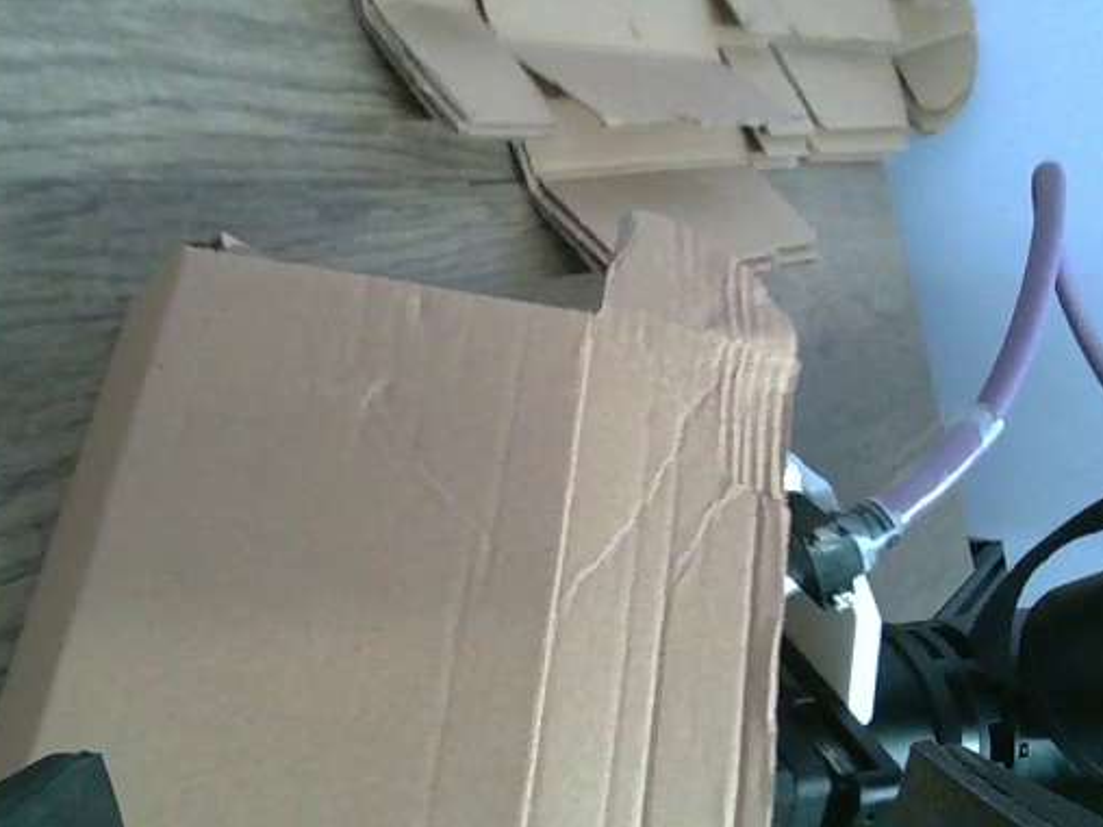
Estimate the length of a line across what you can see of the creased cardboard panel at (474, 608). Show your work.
Actual size ≈ 15.5 cm
Endpoints: (31, 608), (782, 608)
Size in the image = 782 − 31 = 751 px
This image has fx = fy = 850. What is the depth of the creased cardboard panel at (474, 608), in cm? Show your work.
Distance from the camera = focal length × actual size ÷ size in the image = 850 × 15.5 ÷ 751 = 17.5 cm
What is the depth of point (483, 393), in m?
0.18
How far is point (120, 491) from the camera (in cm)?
16.5
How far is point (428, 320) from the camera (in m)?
0.18
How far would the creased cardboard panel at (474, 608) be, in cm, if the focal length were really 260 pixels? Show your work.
Distance from the camera = focal length × actual size ÷ size in the image = 260 × 15.5 ÷ 751 = 5.4 cm
